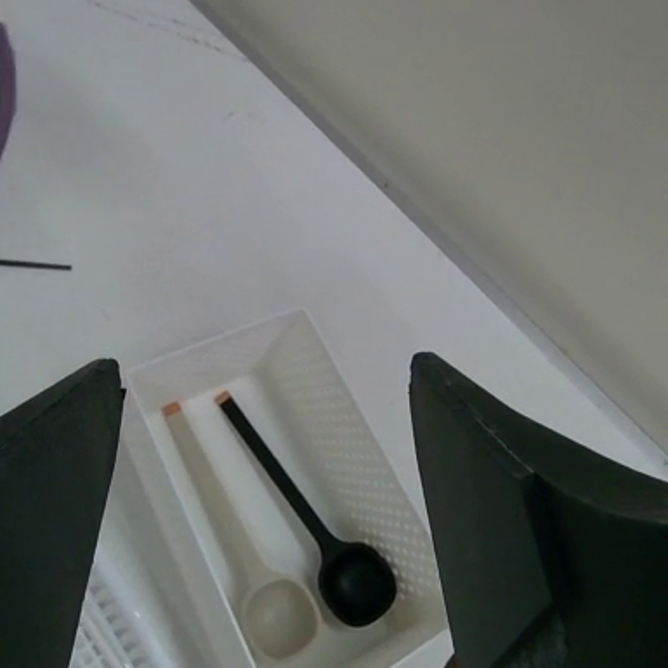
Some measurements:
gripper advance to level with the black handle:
0.140 metres.
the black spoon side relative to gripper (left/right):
Right.
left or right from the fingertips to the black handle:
Left.
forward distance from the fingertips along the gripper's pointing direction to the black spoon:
0.046 metres.
